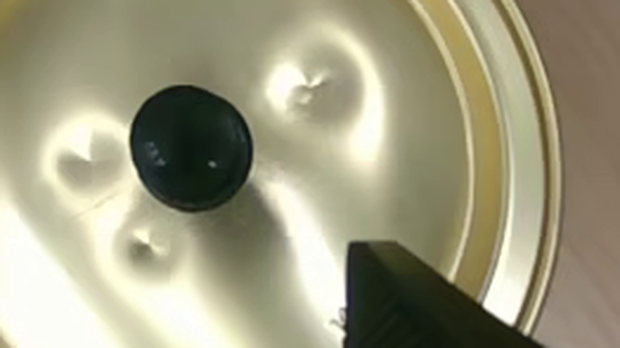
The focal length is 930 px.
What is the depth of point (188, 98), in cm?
19.6
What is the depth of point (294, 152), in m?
0.219
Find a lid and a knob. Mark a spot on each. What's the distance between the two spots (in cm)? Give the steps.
Lid: at (102, 263), depth ~ 22.0 cm
Knob: at (188, 150), depth ~ 19.3 cm
Gap across the image ~ 3.7 cm
Depth gap = 22.0 - 19.3 = 2.7 cm
Straight-line distance = sqrt(gap across the image**2 + depth gap**2) = sqrt(3.7**2 + 2.7**2) = 4.6 cm
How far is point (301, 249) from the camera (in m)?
0.216
